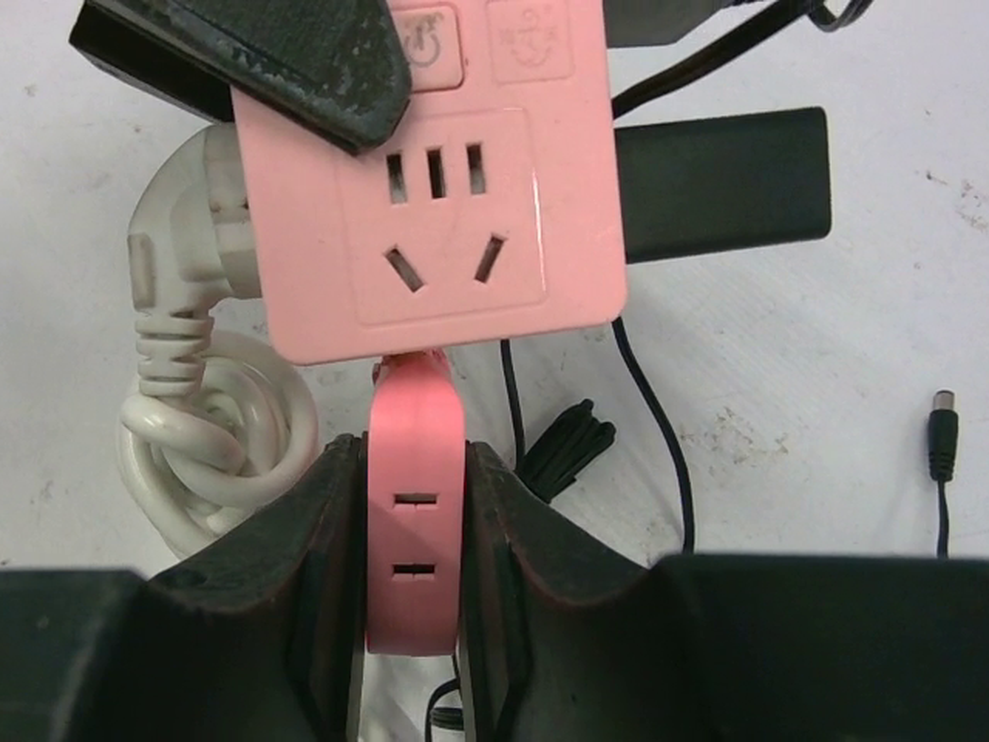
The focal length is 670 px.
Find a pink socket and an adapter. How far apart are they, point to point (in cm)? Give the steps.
Pink socket: at (418, 418), depth ≈ 11.4 cm
Adapter: at (441, 240), depth ≈ 10.6 cm
Gap across the image ≈ 2.9 cm
Depth gap = 11.4 - 10.6 = 0.8 cm
Straight-line distance = √(gap across the image² + depth gap²) = √(2.9² + 0.8²) = 3.0 cm
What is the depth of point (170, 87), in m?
0.154
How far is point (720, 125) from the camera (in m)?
0.130
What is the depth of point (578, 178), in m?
0.107
